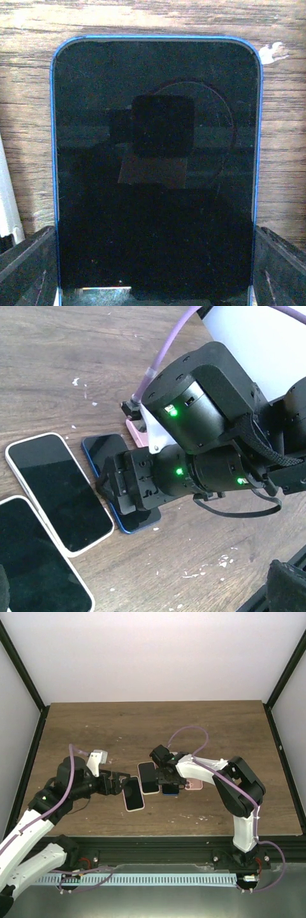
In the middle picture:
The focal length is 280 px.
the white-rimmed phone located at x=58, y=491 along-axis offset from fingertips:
8.8 inches.
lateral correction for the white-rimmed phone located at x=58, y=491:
Left.
